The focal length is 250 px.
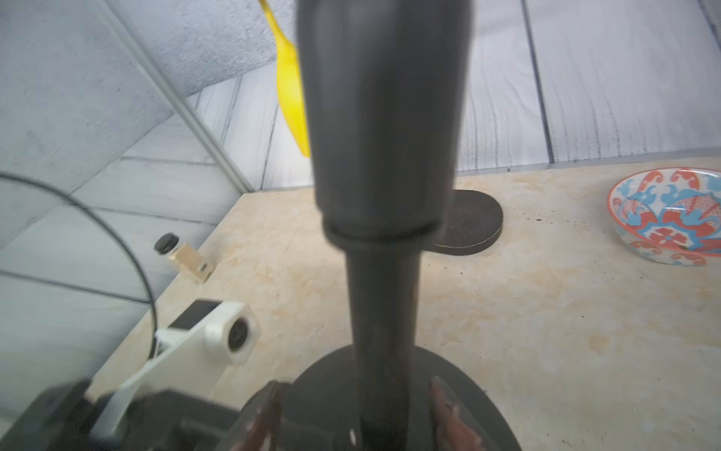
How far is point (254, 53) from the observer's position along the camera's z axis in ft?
1.594

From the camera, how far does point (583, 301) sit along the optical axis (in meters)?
0.277

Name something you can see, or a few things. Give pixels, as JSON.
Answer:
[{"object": "pole", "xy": [383, 297]}]

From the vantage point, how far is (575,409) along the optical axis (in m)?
0.227

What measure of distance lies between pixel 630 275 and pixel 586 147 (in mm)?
230

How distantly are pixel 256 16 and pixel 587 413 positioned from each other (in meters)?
0.671

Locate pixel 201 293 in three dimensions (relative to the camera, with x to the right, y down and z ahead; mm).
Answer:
(-316, 101, 514)

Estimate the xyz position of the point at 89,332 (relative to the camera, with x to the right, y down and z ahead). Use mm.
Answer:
(-490, 157, 463)

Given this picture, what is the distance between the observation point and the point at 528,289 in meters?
0.306

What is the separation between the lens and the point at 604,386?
9.04 inches

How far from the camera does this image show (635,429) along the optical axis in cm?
20.7

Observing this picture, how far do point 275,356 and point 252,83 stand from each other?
50.2cm

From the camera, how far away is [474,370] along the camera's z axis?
27.2cm

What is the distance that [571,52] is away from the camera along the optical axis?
0.347m

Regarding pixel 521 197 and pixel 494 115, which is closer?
pixel 521 197

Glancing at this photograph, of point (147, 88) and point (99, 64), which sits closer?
point (99, 64)

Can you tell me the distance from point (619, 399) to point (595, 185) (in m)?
0.273
